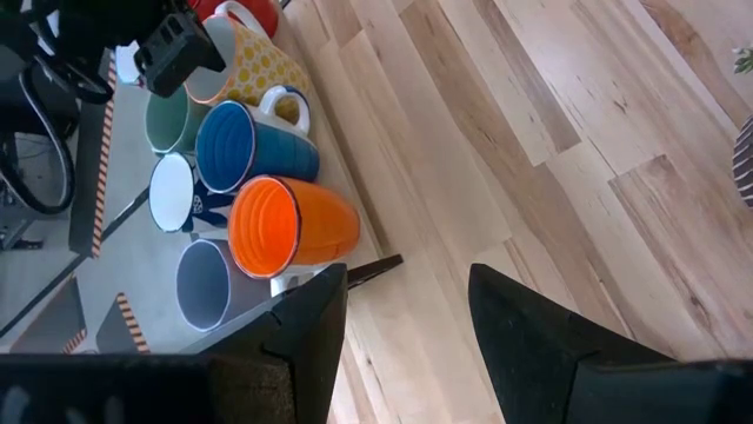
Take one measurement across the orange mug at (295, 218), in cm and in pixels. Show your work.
Actual span ~ 10.5 cm
Edges: (234, 257), (335, 194)
Span in pixels = sqrt((335 - 234)**2 + (257 - 194)**2) = 119 px
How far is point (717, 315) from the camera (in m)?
0.271
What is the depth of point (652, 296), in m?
0.291
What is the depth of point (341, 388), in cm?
44.3
